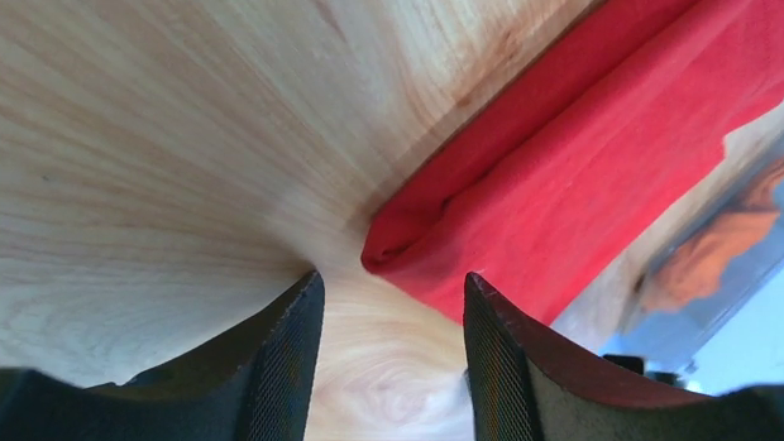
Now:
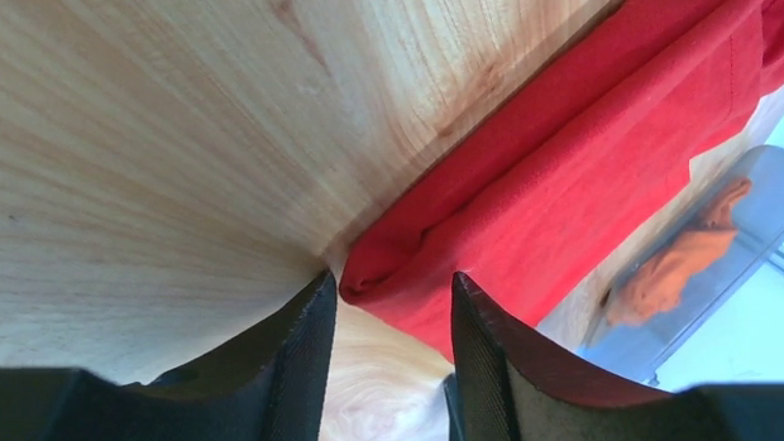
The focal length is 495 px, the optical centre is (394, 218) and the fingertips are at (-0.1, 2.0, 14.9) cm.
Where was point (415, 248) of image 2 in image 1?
[435, 218]
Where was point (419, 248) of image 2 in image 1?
[439, 218]
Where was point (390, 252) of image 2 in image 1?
[410, 222]
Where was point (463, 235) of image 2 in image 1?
[484, 205]
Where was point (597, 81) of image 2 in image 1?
[619, 45]
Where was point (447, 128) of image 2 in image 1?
[465, 97]
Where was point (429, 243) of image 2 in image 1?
[449, 213]
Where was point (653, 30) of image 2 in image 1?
out of view
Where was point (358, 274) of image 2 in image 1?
[379, 244]
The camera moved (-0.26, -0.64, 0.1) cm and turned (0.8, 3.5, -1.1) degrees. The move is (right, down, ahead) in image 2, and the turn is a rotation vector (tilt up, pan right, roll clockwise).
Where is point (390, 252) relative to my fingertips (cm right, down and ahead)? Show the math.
In image 1: (410, 222)
Lens distortion: small
Without the rotation = (410, 222) rotated by (-0.8, -3.5, 1.1) degrees = (380, 229)
Disparity in y = 229 - 252 = -23 px
Pixels from centre = 229 - 218 = 11 px
Depth = (focal length * move down - pixels from centre * move ahead) / disparity = (495 * (-0.64) - 11 * 0.1) / (-23) = (-316.8 - 1.1) / (-23) = -317.9 / (-23) = 13.8 cm
Right of the camera = (x - centre x) * depth / focal length = (390 - 394) * 13.8 / 495 = -0.1 cm
Down from the camera = (y - centre y) * depth / focal length = (252 - 218) * 13.8 / 495 = 0.9 cm
From the fingertips = (right, down, depth) - fingertips = (-0.1, 0.9, 13.8) - (-0.1, 2.0, 14.9) = (0.0, -1.1, -1.1) cm
If I closed now, would that point be between the fingertips? maybe
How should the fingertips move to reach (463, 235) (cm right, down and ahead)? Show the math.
In image 1: (484, 205)
Lens distortion: small
Without the rotation = (484, 205) rotated by (-0.8, -3.5, 1.1) degrees = (453, 213)
Disparity in y = 213 - 235 = -22 px
Pixels from centre = 213 - 218 = -5 px
Depth = (focal length * move down - pixels from centre * move ahead) / disparity = (495 * (-0.64) - (-5) * 0.1) / (-22) = (-316.8 - (-0.5)) / (-22) = -316.3 / (-22) = 14.4 cm
Right of the camera = (x - centre x) * depth / focal length = (463 - 394) * 14.4 / 495 = 2.0 cm
Down from the camera = (y - centre y) * depth / focal length = (235 - 218) * 14.4 / 495 = 0.5 cm
From the fingertips = (right, down, depth) - fingertips = (2.0, 0.5, 14.4) - (-0.1, 2.0, 14.9) = (2.1, -1.5, -0.5) cm
If I closed now, would that point be between the fingertips? maybe
